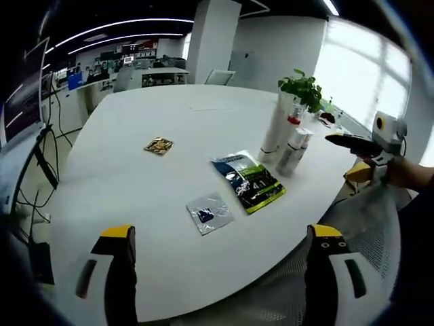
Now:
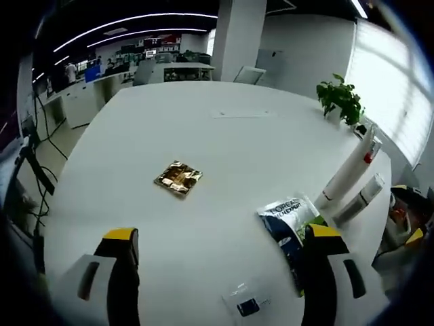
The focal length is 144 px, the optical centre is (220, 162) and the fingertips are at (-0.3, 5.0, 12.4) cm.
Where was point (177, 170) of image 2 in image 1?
[158, 142]
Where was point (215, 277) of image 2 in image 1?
[182, 194]
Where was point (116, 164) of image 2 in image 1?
[115, 142]
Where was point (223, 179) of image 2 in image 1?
[189, 146]
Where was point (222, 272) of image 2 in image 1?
[187, 191]
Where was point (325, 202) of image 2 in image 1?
[264, 156]
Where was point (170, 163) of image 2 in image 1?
[154, 138]
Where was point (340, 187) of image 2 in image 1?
[272, 141]
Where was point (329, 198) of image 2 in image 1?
[266, 151]
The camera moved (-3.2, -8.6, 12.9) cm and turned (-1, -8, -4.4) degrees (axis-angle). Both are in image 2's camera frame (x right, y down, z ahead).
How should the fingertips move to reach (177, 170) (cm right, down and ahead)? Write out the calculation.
Same point in image 1: (158, 142)
Lens distortion: too large to triangulate
Depth ≈ 24.9 cm
Right of the camera ≈ -7.8 cm
Down from the camera ≈ 1.5 cm
From the fingertips = (right, down, depth) − fingertips = (-7.8, 1.5, 24.9) − (-0.3, 5.0, 12.4) = (-7.5, -3.5, 12.5) cm
Between the fingers? no
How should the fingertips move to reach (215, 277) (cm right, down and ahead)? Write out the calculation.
Same point in image 1: (182, 194)
Lens distortion: too large to triangulate
Depth ≈ 13.1 cm
Right of the camera ≈ -0.6 cm
Down from the camera ≈ 13.7 cm
From the fingertips = (right, down, depth) − fingertips = (-0.6, 13.7, 13.1) − (-0.3, 5.0, 12.4) = (-0.3, 8.7, 0.7) cm
Between the fingers? no
